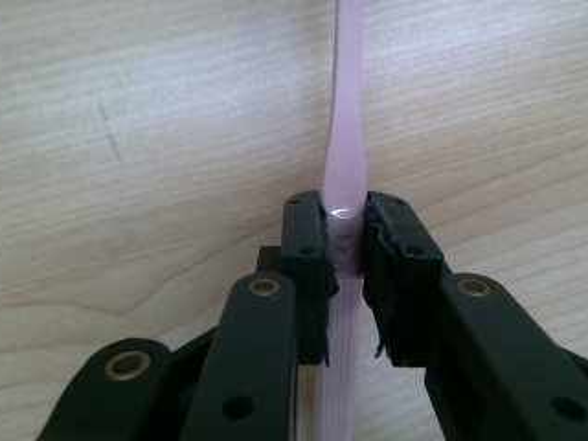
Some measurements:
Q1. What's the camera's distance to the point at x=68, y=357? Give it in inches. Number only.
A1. 5.0

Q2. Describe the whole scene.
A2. A black two-jawed gripper reaches in from the bottom of the view, with a long, pale pink handle between its jaws. The handle runs up to the top of the picture and has a ribbed lower part. Behind it is a light wood-grain surface with a faint dark mark on the left.

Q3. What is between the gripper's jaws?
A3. A slim pale pink handle, which looks like a toothbrush's, is between the jaws.

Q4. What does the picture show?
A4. A black gripper has its jaws around a slim, pale pink handle that looks like a toothbrush, above a light wood-grain surface.

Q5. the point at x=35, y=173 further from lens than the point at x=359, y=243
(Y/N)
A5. Y.

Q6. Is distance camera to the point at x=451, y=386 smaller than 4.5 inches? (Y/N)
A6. Y.

